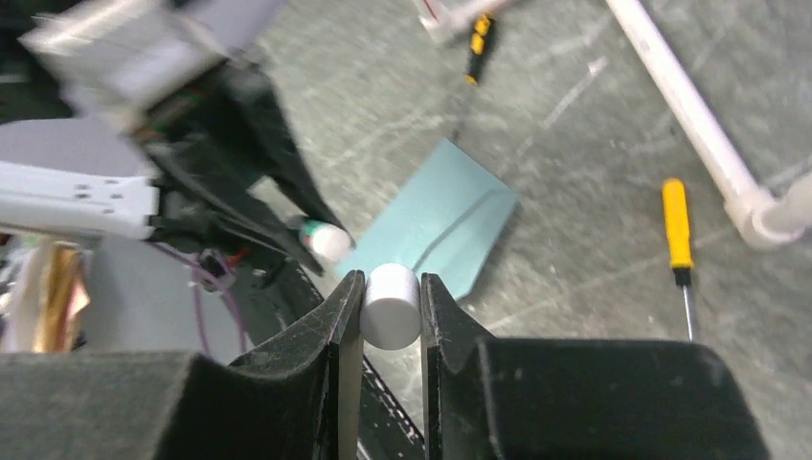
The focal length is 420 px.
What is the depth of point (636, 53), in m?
0.44
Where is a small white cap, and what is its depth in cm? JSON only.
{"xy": [390, 310], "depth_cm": 12.5}
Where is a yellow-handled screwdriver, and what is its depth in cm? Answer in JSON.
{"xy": [675, 205], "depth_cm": 37.9}
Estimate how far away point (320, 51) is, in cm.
63.8
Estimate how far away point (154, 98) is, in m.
0.18
